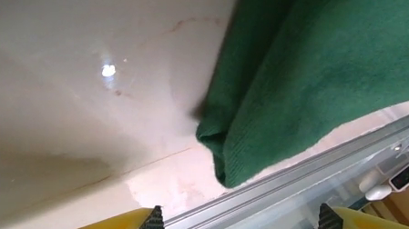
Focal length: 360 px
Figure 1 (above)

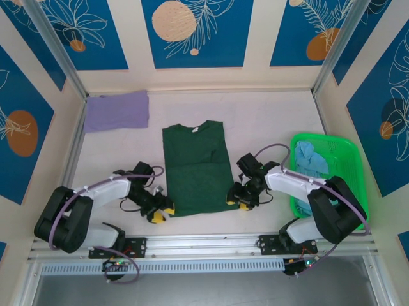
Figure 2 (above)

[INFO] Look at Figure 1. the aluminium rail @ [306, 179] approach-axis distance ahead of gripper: 5.3 inches
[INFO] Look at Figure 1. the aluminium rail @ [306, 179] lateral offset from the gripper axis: 1.9 inches to the right
